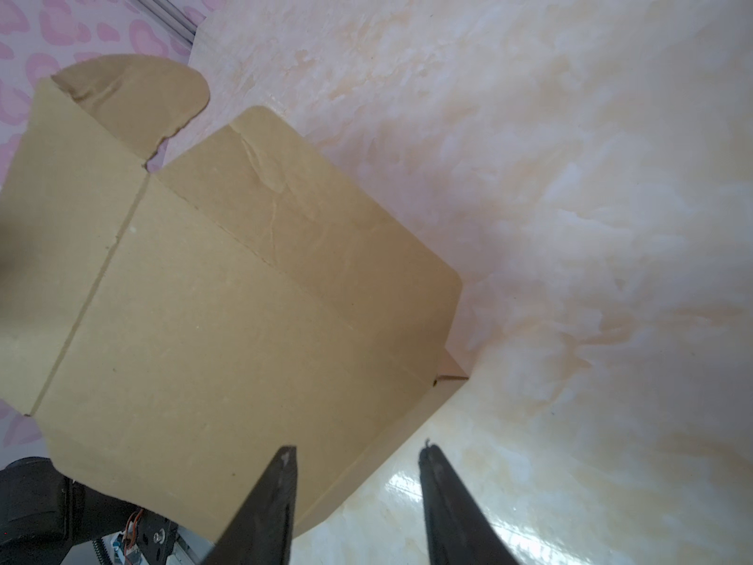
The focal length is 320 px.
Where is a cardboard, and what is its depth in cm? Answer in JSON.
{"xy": [205, 312], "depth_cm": 13.7}
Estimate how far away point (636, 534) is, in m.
0.139
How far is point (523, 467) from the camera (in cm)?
16.8
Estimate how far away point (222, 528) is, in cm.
18.5
